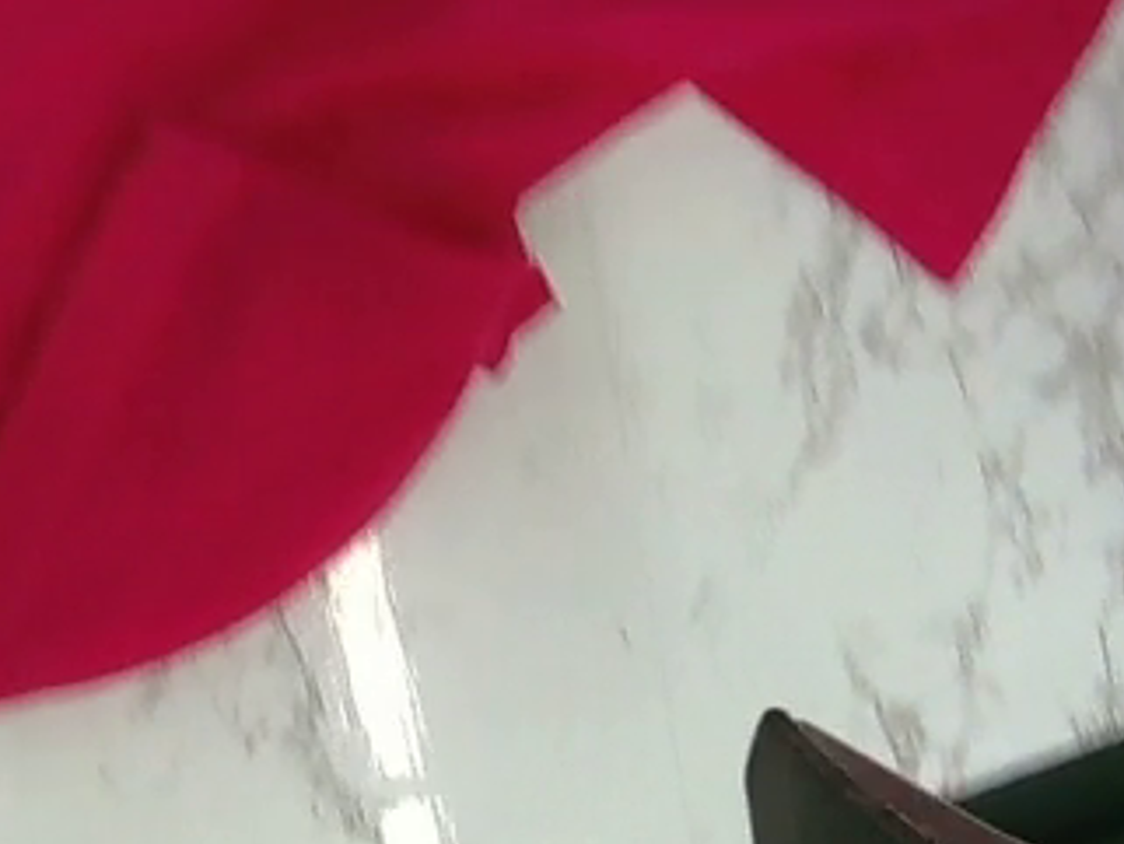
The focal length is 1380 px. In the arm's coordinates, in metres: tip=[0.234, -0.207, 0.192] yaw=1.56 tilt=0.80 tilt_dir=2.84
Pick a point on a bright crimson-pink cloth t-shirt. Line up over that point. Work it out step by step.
Bright crimson-pink cloth t-shirt: pixel (176, 61)
Going straight down, the gripper lands at: (145, 585)
Offset right in the picture: about 0.009 m
Offset up in the picture: about 0.118 m
Picture right, in the arm's axes = (cos(yaw), sin(yaw)) = (cos(1.56), sin(1.56)) = (0.011, 1.000)
Picture up, in the arm's axes = (-sin(yaw), cos(yaw)) = (-1.000, 0.011)
Move = offset right * picture right + offset up * picture up = 0.009 * (0.011, 1.000) + 0.118 * (-1.000, 0.011) = (-0.118, 0.010) m
Goal = tip + move = (0.234, -0.207) + (-0.118, 0.010) = (0.116, -0.197) m
Distance to move = sqrt((-0.118)^2 + 0.010^2) = 0.118 m
Lined up already (within 0.02 m)? 0.118 >= 0.02, so no
